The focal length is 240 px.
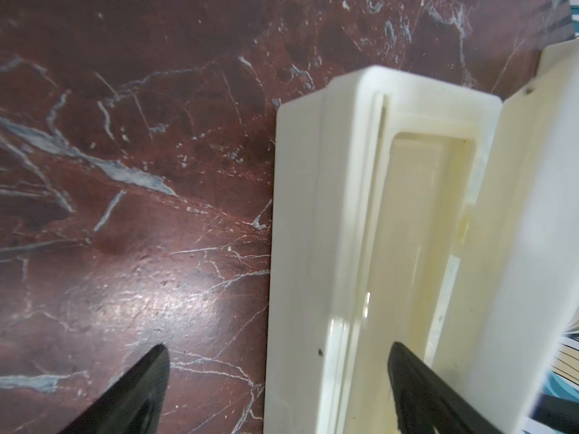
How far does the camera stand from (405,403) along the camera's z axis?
0.280 feet

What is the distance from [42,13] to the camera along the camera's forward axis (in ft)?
0.28

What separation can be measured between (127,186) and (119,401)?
8.4cm

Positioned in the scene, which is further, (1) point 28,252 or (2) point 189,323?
(2) point 189,323

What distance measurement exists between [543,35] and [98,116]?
53.5 centimetres

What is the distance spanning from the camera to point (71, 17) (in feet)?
0.29

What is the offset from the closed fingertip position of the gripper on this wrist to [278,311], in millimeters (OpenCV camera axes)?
(-3, 9, 68)

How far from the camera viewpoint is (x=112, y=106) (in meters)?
0.10

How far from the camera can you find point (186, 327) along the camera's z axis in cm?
14.8

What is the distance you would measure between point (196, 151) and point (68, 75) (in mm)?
56

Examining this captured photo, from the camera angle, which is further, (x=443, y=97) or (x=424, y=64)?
(x=424, y=64)

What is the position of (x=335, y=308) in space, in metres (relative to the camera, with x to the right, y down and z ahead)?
(0.019, 0.037, 0.105)

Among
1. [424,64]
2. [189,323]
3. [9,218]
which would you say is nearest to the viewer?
[9,218]

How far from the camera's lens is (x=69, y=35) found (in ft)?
0.30

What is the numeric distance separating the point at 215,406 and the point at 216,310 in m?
0.07

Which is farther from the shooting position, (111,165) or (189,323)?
(189,323)

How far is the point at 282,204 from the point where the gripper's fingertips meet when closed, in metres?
0.08

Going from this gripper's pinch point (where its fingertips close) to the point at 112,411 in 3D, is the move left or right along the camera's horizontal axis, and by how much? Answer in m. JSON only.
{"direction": "left", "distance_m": 0.042}

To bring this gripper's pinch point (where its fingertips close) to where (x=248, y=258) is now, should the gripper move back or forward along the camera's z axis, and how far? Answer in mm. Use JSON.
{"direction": "forward", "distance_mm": 67}

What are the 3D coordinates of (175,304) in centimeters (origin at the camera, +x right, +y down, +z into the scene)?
(-6.8, 4.8, 14.0)

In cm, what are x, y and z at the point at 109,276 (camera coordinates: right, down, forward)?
(-9.0, 2.8, 11.7)

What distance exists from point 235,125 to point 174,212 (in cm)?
5.7

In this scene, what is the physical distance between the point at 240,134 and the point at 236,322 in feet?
0.39

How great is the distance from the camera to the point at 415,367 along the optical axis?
0.08 metres

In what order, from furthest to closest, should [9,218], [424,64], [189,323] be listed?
[424,64] → [189,323] → [9,218]

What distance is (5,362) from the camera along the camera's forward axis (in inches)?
3.99

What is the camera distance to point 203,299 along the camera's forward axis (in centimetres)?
15.0
